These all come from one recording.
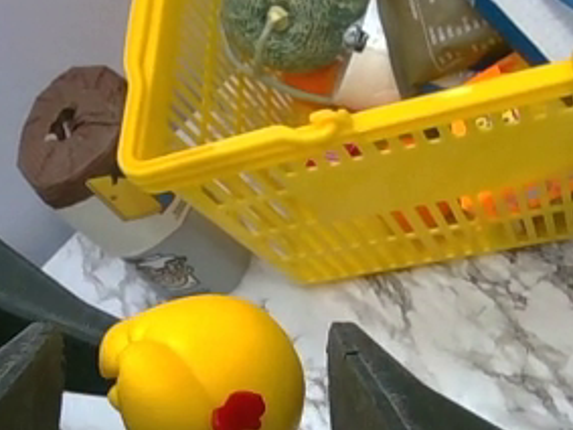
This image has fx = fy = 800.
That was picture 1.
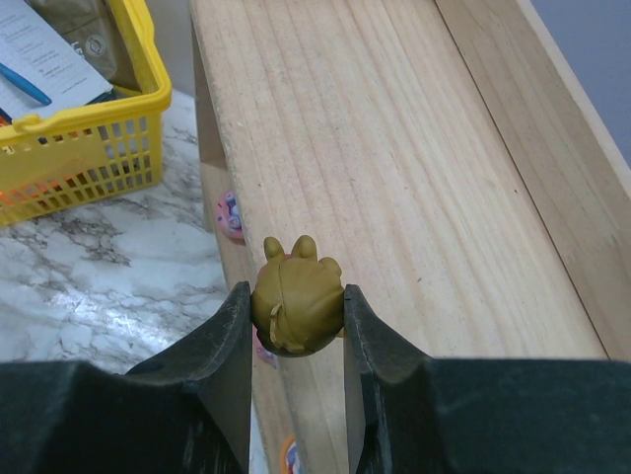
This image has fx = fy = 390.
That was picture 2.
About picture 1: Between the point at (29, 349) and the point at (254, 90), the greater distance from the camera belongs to the point at (254, 90).
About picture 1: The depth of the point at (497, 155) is 51.6 cm.
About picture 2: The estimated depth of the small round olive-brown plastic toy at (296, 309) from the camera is 12.7 cm.
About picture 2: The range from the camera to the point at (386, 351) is 8.1 cm.
